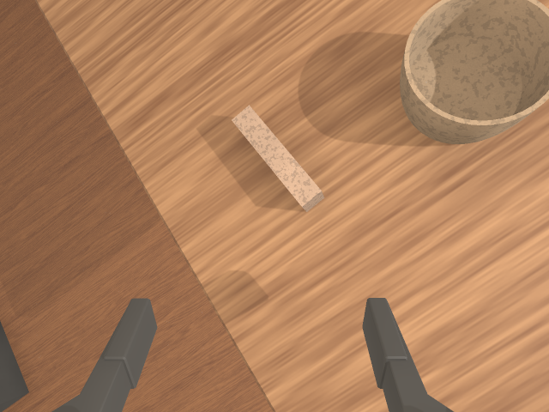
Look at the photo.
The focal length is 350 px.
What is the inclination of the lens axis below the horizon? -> ~75°
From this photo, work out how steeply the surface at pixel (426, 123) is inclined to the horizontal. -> ~87°
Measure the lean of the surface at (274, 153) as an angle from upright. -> ~90°
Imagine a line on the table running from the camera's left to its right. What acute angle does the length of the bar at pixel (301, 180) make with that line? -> ~52°
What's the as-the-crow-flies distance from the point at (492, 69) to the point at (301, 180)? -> ~10.9 cm
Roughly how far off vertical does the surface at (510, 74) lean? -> ~90°
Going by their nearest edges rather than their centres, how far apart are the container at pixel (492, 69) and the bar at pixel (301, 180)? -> ~5.6 cm
